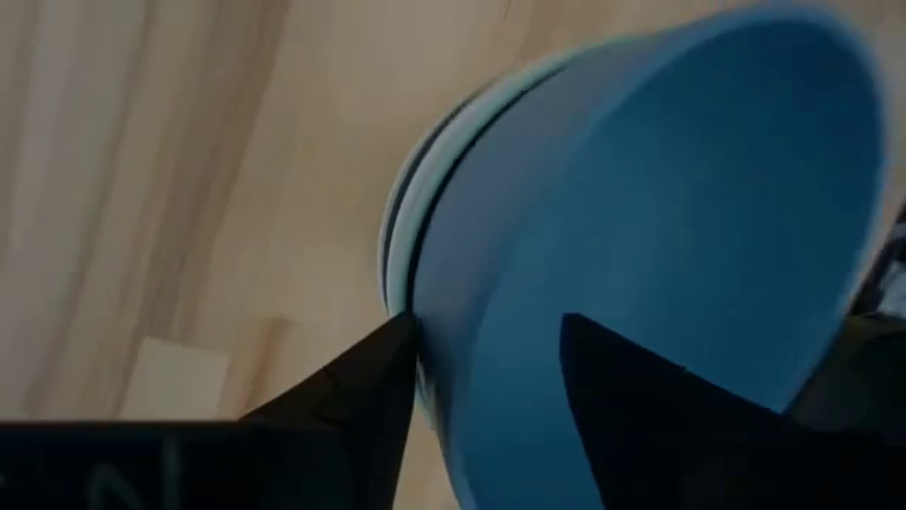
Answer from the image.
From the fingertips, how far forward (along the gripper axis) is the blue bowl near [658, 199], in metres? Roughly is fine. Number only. 0.07
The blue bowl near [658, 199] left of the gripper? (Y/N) N
